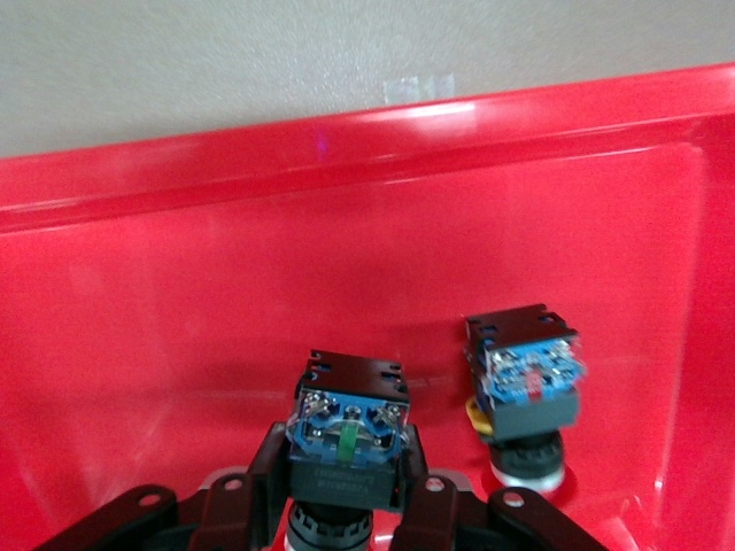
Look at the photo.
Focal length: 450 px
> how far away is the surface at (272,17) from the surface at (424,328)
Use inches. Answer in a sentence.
The actual distance between the surface at (424,328) and the surface at (272,17) is close to 4.7 inches.
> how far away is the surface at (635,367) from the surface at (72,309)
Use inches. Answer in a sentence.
The actual distance between the surface at (72,309) and the surface at (635,367) is close to 9.0 inches.
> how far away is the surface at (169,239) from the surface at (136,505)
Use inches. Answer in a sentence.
The actual distance between the surface at (136,505) and the surface at (169,239) is close to 3.4 inches.
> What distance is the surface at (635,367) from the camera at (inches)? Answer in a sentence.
The surface at (635,367) is at a depth of 7.6 inches.
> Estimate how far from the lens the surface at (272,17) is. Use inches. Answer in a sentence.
Seen from the camera, the surface at (272,17) lies at a depth of 5.4 inches.
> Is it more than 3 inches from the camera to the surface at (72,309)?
Yes
